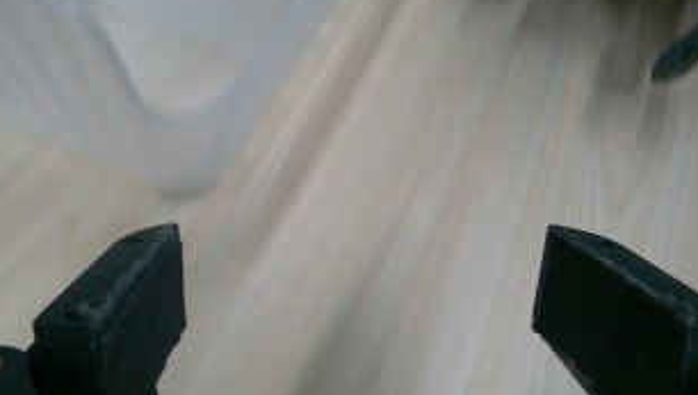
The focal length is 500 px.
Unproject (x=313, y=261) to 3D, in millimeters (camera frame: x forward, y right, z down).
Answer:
(180, -13, 24)

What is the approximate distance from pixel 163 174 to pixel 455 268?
11.2 centimetres

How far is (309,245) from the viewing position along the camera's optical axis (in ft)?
0.602

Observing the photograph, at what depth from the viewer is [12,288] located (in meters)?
0.158

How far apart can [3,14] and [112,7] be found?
125mm

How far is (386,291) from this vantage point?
178mm

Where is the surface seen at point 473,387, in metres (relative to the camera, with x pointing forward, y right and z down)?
(0.164, 0.041, 0.063)

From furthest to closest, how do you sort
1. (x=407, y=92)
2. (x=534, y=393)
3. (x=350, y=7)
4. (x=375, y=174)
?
1. (x=350, y=7)
2. (x=407, y=92)
3. (x=375, y=174)
4. (x=534, y=393)

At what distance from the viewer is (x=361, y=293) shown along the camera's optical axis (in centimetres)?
17.6

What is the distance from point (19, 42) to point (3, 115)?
7.0 centimetres

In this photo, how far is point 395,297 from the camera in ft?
0.582

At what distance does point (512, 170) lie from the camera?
218 millimetres

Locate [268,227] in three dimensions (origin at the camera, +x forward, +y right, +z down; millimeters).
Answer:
(185, -31, 11)

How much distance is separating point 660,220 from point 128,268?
0.217 metres

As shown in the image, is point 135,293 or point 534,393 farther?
point 534,393

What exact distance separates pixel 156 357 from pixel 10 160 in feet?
0.492

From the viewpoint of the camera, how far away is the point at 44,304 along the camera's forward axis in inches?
6.15

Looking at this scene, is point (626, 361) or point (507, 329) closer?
point (626, 361)

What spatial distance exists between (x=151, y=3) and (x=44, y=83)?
11.4 centimetres

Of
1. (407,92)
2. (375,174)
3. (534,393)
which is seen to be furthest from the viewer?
(407,92)

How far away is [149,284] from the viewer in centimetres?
7.7

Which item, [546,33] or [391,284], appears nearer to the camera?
[391,284]

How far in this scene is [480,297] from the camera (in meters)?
0.182
